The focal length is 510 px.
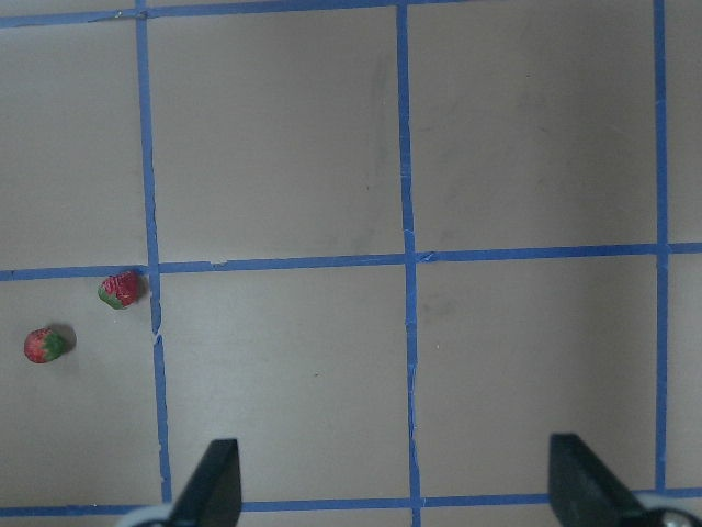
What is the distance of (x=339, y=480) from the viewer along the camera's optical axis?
494 mm

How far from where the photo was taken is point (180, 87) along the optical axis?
47.4cm

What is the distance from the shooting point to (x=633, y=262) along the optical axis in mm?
477

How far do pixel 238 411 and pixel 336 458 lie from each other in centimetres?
10.5

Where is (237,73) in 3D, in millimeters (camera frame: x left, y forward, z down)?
(106, 472, -178)

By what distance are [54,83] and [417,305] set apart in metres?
0.399

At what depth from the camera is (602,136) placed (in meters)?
0.470

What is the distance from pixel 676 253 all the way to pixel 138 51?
1.758 feet

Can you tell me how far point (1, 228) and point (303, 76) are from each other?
32.2 centimetres

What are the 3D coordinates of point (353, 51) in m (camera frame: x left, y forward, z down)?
(-0.001, 0.469, -0.197)

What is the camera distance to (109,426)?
49.4cm

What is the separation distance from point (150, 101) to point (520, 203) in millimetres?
358

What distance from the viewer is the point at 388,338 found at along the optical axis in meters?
0.485

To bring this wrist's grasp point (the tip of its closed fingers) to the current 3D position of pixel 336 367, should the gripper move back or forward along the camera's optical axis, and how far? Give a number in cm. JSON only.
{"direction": "forward", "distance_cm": 32.7}

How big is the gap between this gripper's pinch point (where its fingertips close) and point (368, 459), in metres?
0.357

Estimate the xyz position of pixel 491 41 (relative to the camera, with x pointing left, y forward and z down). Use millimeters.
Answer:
(-128, 467, -206)

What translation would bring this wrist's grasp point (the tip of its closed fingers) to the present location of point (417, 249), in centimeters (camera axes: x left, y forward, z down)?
(-4.9, 31.9, -7.2)

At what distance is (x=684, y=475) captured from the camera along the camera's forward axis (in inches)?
19.23

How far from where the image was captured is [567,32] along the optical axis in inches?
18.30

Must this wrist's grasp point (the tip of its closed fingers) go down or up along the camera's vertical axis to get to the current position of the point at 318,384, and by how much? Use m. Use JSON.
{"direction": "down", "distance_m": 0.057}

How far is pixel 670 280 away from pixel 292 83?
1.310 feet

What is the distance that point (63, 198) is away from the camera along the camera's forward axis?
0.481m
